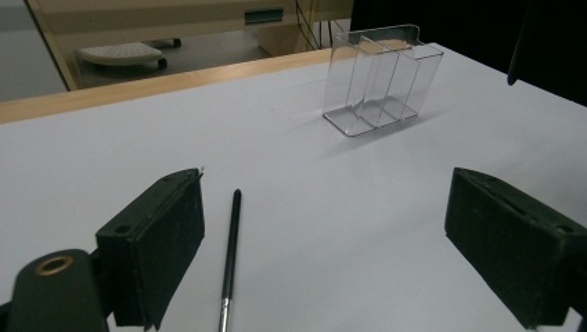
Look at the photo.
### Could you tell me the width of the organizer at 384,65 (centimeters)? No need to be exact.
About 13 cm across.

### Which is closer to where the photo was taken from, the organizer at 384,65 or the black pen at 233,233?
It's the black pen.

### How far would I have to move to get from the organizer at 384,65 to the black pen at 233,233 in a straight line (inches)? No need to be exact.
My estimate is 9 in.

